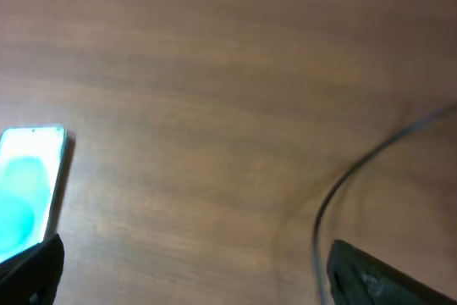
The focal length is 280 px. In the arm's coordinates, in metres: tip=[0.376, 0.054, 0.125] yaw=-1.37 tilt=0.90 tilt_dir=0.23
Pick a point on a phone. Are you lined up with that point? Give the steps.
Phone: at (9, 219)
Going straight down, the gripper lands at: (202, 273)
Error right in the image ≈ -0.162 m
Error up in the image ≈ 0.039 m
Image right, in the arm's axes = (cos(yaw), sin(yaw)) = (cos(-1.37), sin(-1.37)) = (0.199, -0.980)
Image up, in the arm's axes = (-sin(yaw), cos(yaw)) = (0.980, 0.199)
Move = error right * image right + error up * image up = -0.162 * (0.199, -0.980) + 0.039 * (0.980, 0.199) = (0.006, 0.167) m
Goal = tip + move = (0.376, 0.054) + (0.006, 0.167) = (0.382, 0.221) m
Distance to move = sqrt(0.006^2 + 0.167^2) = 0.167 m
Lined up (within 0.02 m)? 0.167 >= 0.02, so no
